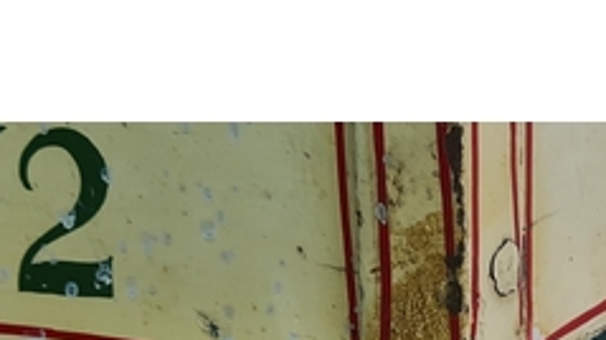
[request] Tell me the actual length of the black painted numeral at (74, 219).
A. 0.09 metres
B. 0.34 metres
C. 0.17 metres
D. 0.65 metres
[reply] A. 0.09 metres
